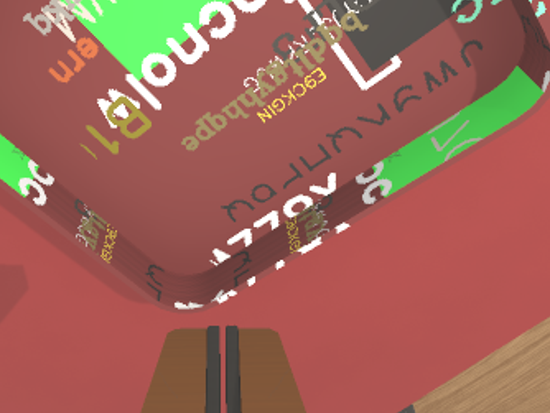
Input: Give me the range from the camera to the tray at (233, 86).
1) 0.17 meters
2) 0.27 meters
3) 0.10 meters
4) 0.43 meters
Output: 1) 0.17 meters
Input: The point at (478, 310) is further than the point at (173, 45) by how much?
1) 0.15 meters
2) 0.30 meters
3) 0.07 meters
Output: 3) 0.07 meters
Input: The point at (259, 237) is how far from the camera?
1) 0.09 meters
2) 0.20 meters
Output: 2) 0.20 meters
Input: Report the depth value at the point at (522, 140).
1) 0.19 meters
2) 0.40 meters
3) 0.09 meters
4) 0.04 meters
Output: 1) 0.19 meters
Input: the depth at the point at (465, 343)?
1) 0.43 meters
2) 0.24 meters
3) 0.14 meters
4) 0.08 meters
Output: 2) 0.24 meters
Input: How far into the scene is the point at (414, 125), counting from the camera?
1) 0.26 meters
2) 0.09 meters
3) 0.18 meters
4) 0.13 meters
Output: 3) 0.18 meters
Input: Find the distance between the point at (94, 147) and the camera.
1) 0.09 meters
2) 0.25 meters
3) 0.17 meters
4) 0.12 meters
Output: 3) 0.17 meters
